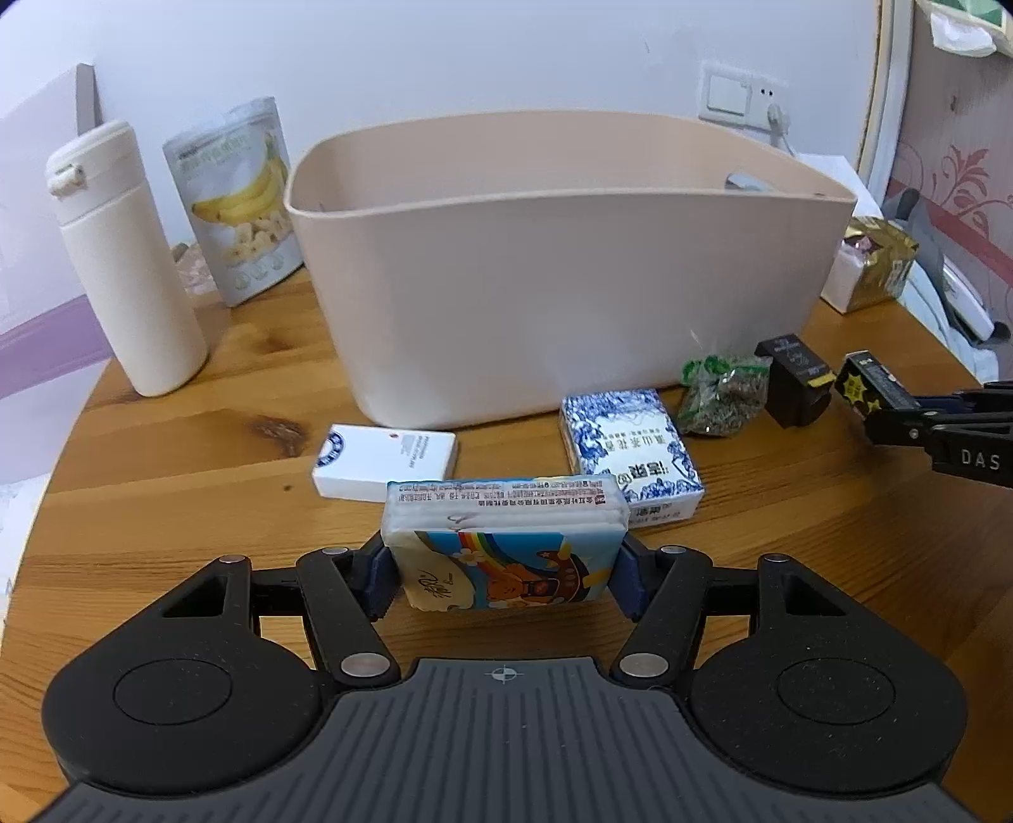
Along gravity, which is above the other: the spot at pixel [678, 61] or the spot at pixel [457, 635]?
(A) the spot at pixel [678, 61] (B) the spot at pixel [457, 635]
A
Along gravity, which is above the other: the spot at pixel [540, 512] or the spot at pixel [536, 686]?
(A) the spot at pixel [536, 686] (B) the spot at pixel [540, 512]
A
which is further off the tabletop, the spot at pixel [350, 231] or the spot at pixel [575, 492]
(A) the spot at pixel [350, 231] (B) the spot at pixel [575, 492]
A
